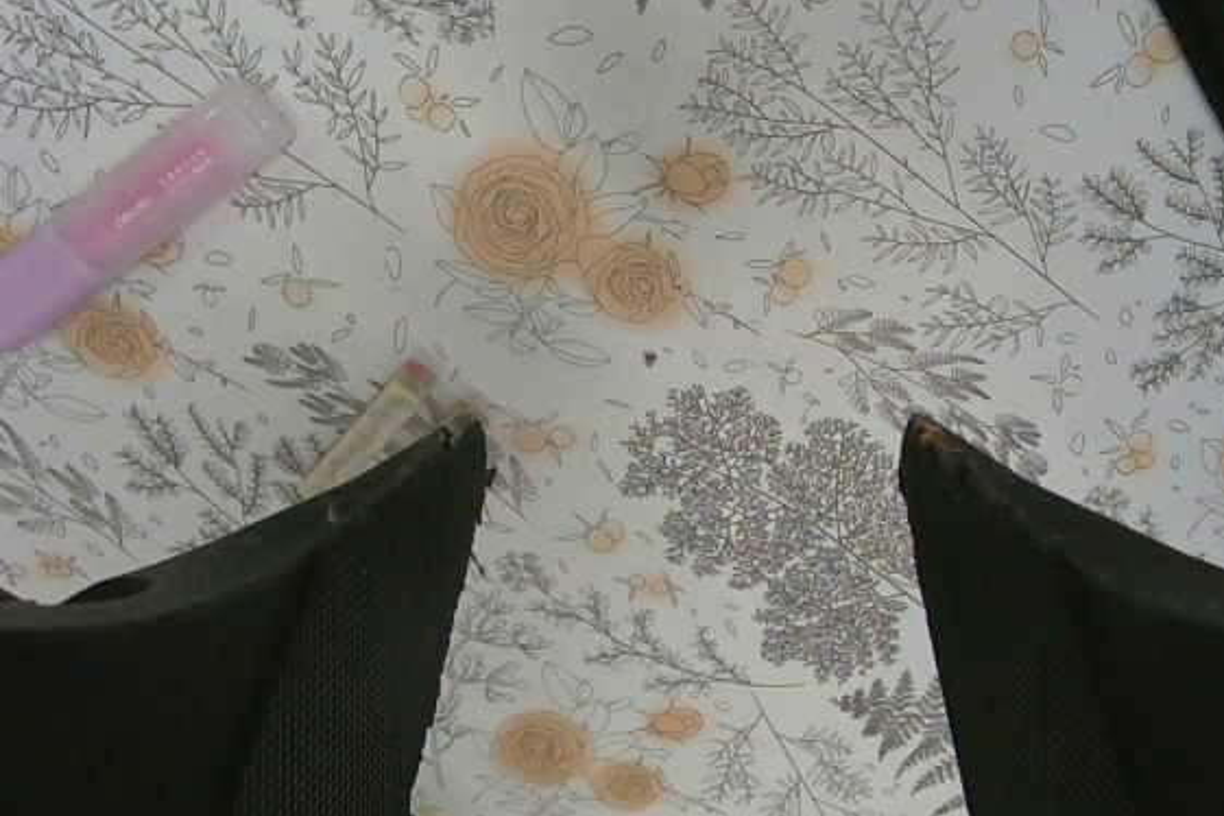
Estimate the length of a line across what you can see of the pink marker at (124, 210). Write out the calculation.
Actual size: about 2.4 cm
Opposite edges: (101, 179), (154, 248)
Size in pixels = sqrt((154 - 101)^2 + (248 - 179)^2) = 87 px
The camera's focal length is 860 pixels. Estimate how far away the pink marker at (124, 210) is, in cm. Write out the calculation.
Distance = focal length * actual size / size in pixels = 860 * 2.4 / 87 = 23.7 cm
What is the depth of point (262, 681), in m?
0.07
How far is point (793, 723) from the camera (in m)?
0.35
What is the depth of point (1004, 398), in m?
0.30
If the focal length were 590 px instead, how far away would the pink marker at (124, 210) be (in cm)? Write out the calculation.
Distance = focal length * actual size / size in pixels = 590 * 2.4 / 87 = 16.3 cm
